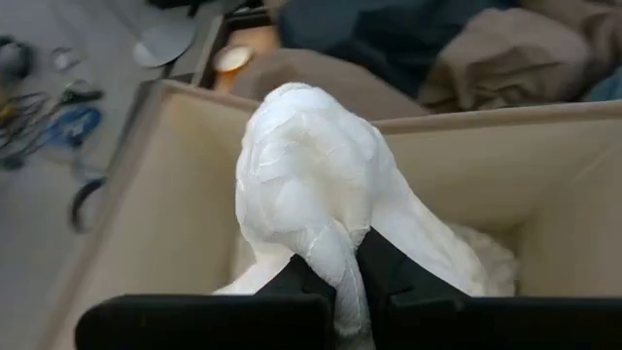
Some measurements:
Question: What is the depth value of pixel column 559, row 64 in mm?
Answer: That's 295 mm.

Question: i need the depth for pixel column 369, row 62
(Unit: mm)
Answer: It's about 310 mm away.

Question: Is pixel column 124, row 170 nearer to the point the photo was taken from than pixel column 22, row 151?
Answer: Yes

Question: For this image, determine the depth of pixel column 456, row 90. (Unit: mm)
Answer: The camera is 327 mm from pixel column 456, row 90.

